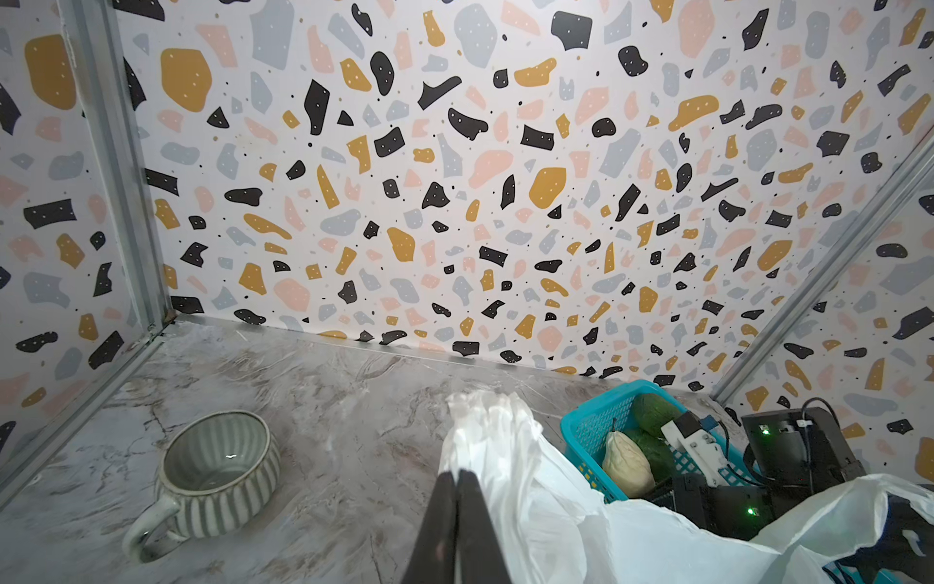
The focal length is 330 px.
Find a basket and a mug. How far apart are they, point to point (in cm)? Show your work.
Basket: at (588, 422), depth ~ 46.8 cm
Mug: at (219, 465), depth ~ 35.6 cm
Difference across the image ~ 44.5 cm
Depth difference = 46.8 - 35.6 = 11.2 cm
Straight-line distance = sqrt(difference across the image**2 + depth difference**2) = sqrt(44.5**2 + 11.2**2) = 45.9 cm
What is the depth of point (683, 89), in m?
0.487
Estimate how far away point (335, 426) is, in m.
0.455
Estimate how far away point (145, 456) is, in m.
0.362
